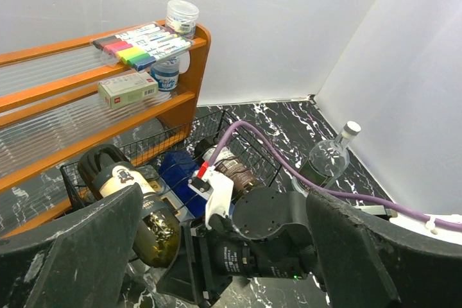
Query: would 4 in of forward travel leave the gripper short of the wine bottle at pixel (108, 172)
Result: Yes
